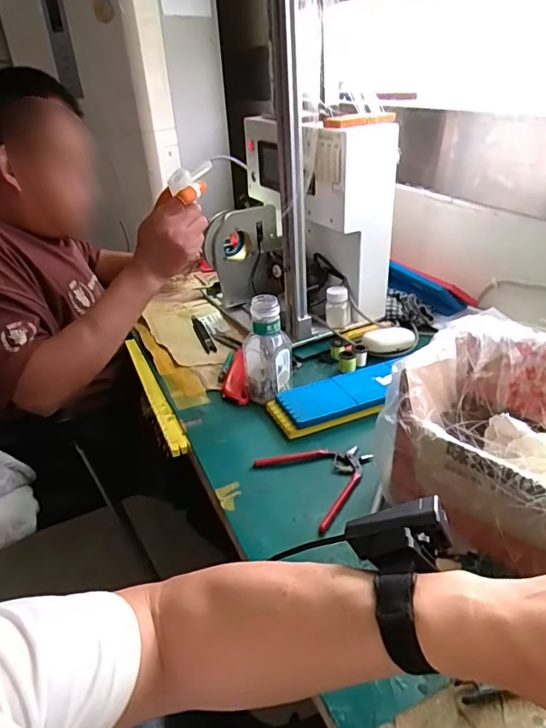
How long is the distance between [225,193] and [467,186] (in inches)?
18.73

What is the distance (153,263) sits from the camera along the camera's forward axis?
0.719m

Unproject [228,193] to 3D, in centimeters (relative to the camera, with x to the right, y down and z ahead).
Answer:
(-9.2, -35.2, 105.0)

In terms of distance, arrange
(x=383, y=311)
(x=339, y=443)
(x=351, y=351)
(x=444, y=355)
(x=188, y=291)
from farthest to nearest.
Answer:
(x=188, y=291)
(x=383, y=311)
(x=351, y=351)
(x=339, y=443)
(x=444, y=355)

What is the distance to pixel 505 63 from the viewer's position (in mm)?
1116

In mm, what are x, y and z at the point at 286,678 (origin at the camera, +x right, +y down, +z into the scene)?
(9, 205, 332)

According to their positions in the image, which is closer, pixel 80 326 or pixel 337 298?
pixel 80 326

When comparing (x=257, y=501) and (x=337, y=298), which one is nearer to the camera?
(x=257, y=501)

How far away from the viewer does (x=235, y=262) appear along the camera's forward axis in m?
0.959

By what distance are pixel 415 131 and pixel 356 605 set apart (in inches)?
40.96

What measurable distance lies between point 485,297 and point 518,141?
262 mm

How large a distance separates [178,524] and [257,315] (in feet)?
1.512

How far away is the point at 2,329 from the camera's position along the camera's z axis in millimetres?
723

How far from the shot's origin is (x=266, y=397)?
744mm

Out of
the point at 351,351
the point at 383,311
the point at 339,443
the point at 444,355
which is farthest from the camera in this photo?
the point at 383,311

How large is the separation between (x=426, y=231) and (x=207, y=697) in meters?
0.896

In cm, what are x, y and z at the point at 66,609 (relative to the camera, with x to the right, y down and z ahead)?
(-13.4, 15.9, 33.0)

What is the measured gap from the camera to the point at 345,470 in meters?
0.625

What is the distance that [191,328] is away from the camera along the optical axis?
98.6cm

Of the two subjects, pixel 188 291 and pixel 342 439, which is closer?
pixel 342 439

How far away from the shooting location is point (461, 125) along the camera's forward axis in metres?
0.965

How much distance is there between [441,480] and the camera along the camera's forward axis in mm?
492

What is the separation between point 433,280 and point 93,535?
77.0 cm
